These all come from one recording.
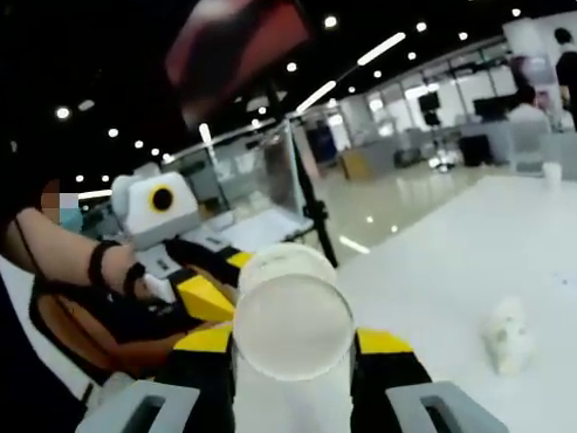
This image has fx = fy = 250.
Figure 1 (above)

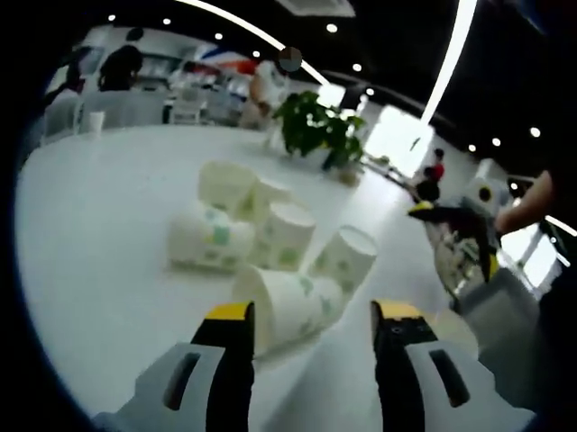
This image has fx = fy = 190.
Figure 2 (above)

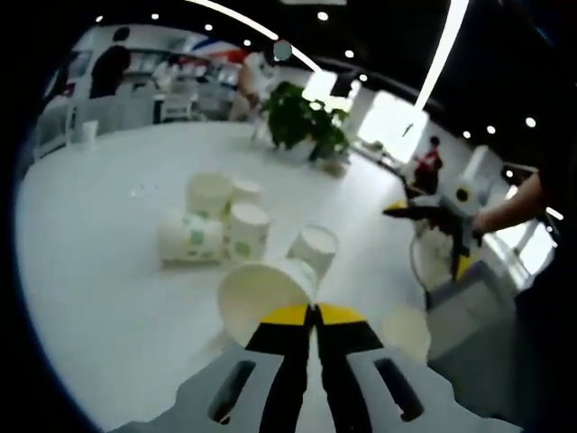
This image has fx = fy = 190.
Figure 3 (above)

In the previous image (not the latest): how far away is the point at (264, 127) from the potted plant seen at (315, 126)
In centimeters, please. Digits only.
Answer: 85
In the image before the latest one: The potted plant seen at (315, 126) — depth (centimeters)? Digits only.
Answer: 61
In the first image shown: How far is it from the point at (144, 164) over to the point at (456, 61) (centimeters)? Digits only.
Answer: 776
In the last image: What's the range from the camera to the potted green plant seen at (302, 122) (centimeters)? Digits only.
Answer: 63
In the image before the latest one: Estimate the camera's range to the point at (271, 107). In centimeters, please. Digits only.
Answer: 122
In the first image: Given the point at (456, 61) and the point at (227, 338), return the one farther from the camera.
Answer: point at (456, 61)
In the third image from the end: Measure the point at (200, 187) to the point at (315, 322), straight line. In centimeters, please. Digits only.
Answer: 568
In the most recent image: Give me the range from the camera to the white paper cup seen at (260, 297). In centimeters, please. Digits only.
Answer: 12
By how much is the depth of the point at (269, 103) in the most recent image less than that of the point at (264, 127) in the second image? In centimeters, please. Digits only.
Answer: 65
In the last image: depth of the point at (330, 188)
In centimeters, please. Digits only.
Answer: 66
